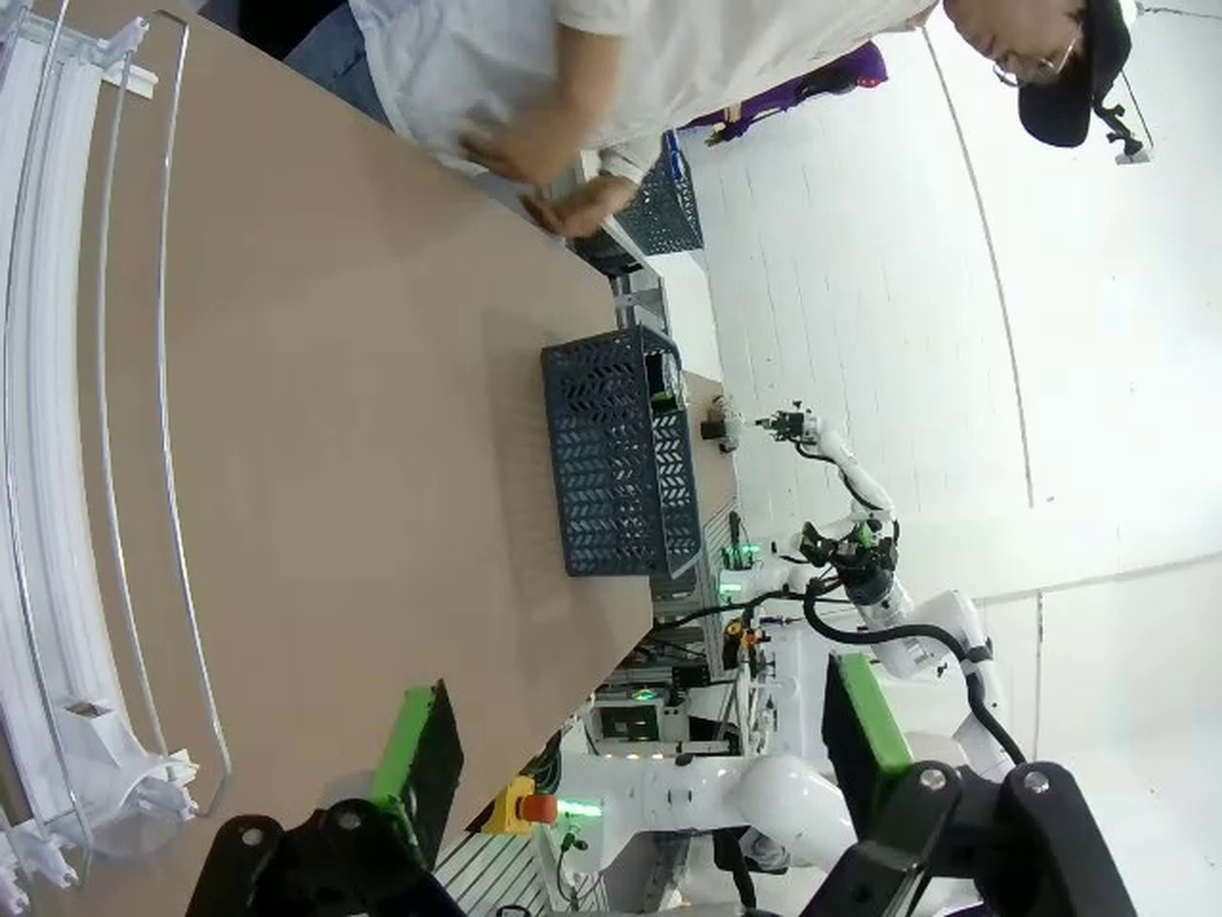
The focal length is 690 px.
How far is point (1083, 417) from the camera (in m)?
3.512
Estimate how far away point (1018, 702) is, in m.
3.780
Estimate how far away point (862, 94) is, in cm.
374.7
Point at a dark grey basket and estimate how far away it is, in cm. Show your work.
Position in the image: (621, 457)
Endpoints: (607, 334), (635, 573)
Size in the image = √((635 − 607)² + (573 − 334)²) = 241 px
Actual size ≈ 27.0 cm
Distance = focal length × actual size / size in the image = 690 × 27.0 / 241 = 77.3 cm
